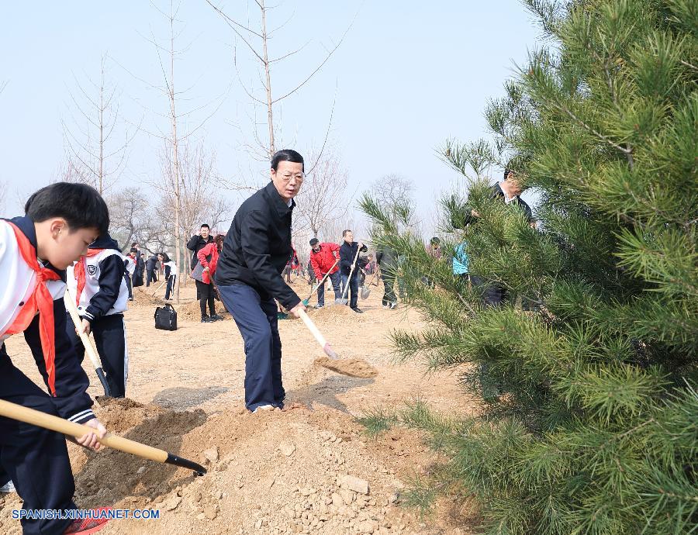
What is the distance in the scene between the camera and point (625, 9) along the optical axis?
1.63 meters

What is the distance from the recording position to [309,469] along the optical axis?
2.96 metres

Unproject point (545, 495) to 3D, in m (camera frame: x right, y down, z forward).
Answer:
(0.71, 0.82, 2.15)

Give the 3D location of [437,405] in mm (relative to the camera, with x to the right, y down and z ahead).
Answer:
(679, 1059, 4559)

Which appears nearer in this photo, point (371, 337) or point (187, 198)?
point (371, 337)

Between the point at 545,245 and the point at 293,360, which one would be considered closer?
the point at 545,245

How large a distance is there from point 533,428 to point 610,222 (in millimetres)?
944

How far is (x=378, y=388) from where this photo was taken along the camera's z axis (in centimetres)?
542

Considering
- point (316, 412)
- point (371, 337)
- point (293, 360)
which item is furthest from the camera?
point (371, 337)

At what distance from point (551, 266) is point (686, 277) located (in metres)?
0.78

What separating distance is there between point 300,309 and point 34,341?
144cm

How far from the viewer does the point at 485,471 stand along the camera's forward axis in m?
2.29

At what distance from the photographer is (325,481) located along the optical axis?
2938mm

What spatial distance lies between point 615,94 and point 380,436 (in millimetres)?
2457

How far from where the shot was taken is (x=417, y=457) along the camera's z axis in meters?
3.45

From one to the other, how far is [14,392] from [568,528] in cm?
215

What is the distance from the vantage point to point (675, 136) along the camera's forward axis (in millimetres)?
1492

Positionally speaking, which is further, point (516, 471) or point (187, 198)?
point (187, 198)

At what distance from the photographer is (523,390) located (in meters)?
2.46

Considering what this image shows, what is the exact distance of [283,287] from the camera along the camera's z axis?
3682 millimetres

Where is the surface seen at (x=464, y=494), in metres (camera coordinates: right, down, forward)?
(0.51, 1.00, 2.62)

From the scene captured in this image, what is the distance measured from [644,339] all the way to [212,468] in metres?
2.07

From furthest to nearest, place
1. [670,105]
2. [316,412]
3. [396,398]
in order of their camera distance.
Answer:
[396,398], [316,412], [670,105]
